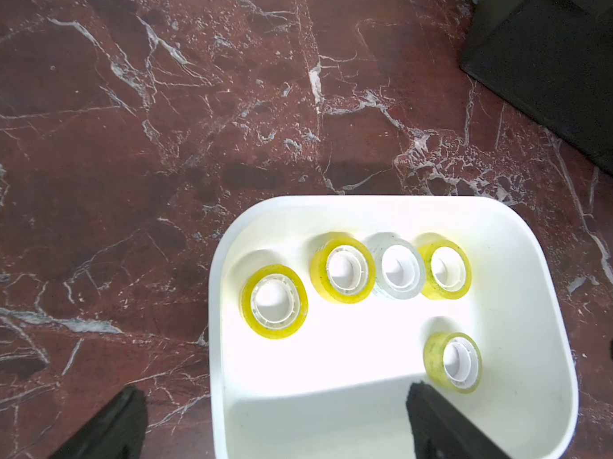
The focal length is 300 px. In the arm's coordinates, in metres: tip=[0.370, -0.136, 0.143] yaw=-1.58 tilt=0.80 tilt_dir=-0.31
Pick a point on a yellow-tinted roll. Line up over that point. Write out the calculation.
Yellow-tinted roll: at (346, 250)
Spot straight below the gripper: (224, 356)
Offset right in the picture ~ 0.091 m
Offset up in the picture ~ 0.072 m
Picture right, in the arm's axes = (cos(yaw), sin(yaw)) = (cos(-1.58), sin(-1.58)) = (-0.009, -1.000)
Picture up, in the arm's axes = (-sin(yaw), cos(yaw)) = (1.000, -0.009)
Move = offset right * picture right + offset up * picture up = 0.091 * (-0.009, -1.000) + 0.072 * (1.000, -0.009) = (0.071, -0.092) m
New position = tip + move = (0.370, -0.136) + (0.071, -0.092) = (0.441, -0.228) m
Length of the move = sqrt(0.071**2 + (-0.092)**2) = 0.116 m
Lined up before moving (within 0.02 m)? 0.116 >= 0.02, so no
